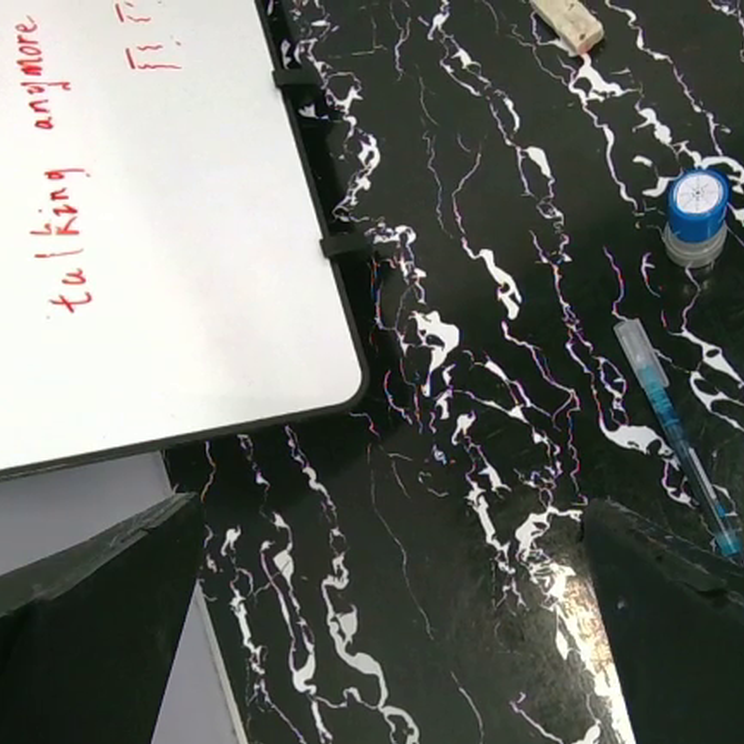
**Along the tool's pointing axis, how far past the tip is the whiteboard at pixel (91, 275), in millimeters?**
247 millimeters

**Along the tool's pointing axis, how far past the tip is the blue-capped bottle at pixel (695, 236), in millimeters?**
217 millimeters

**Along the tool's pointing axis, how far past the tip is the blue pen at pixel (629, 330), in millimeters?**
210 millimeters

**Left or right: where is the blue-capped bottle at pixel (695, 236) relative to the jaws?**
Right

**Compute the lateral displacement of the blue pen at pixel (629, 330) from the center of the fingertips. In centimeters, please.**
Right: 13.3 centimeters

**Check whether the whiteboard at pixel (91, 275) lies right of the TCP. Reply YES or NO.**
NO

